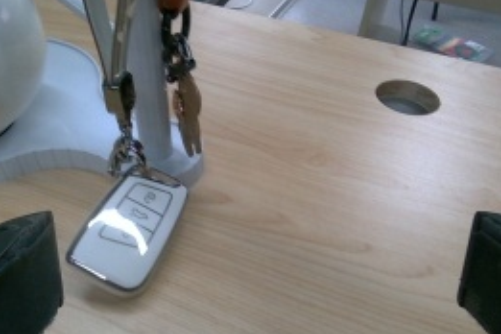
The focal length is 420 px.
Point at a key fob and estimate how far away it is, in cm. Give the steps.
Location: (119, 242)
Edge pixels: (98, 283), (159, 172)
Size in the image = √((159 - 98)² + (283 - 172)²) = 127 px
Real size ≈ 6.5 cm
Distance = focal length · real size / size in the image = 420 · 6.5 / 127 = 21.5 cm
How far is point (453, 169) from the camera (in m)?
0.27
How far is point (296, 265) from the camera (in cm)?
21.9
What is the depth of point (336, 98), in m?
0.32
